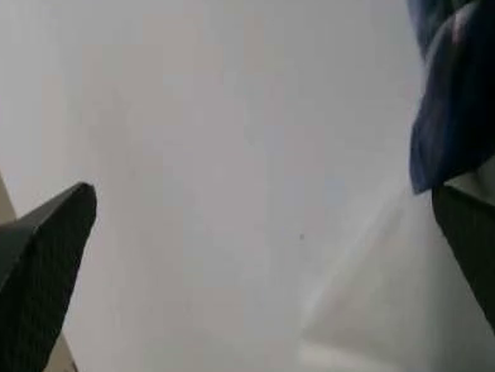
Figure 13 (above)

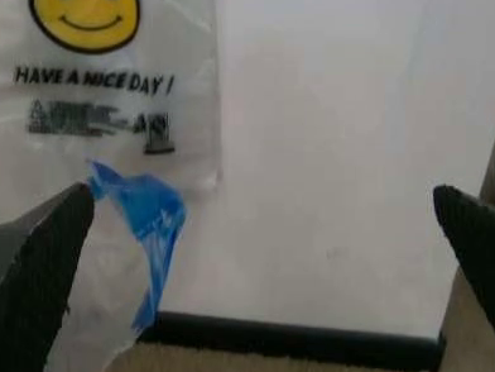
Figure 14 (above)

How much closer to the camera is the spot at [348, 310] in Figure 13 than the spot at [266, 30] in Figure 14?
293 mm

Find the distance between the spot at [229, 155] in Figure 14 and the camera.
roughly 547 mm

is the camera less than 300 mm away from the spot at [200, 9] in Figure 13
yes

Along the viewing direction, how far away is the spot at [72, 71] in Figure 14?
roughly 484 mm

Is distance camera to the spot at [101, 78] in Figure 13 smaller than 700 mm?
yes

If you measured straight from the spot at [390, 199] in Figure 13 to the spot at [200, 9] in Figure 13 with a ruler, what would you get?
roughly 131 mm

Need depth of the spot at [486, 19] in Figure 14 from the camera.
roughly 482 mm

